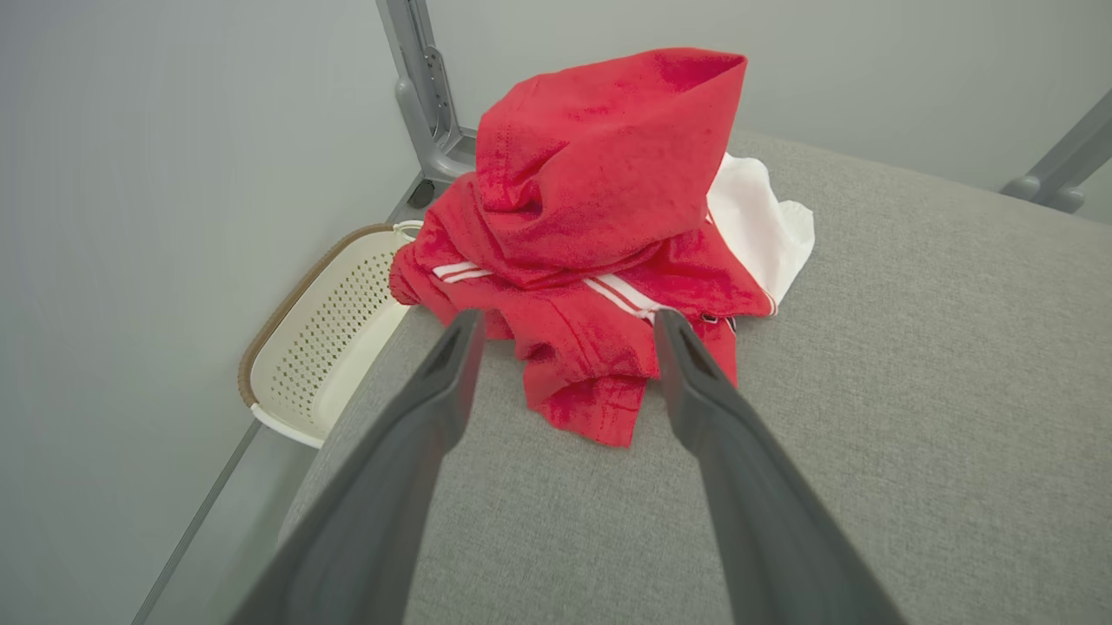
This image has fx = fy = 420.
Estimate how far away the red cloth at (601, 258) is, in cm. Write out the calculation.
Physical span ≈ 20.4 cm
Edge pixels: (524, 382), (729, 54)
Apparent span = sqrt((729 - 524)^2 + (382 - 54)^2) = 387 px
Distance from the camera = focal length * physical span / apparent span = 420 * 20.4 / 387 = 22.1 cm
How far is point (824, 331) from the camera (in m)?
0.270
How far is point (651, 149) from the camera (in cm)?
20.4
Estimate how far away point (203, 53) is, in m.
0.383
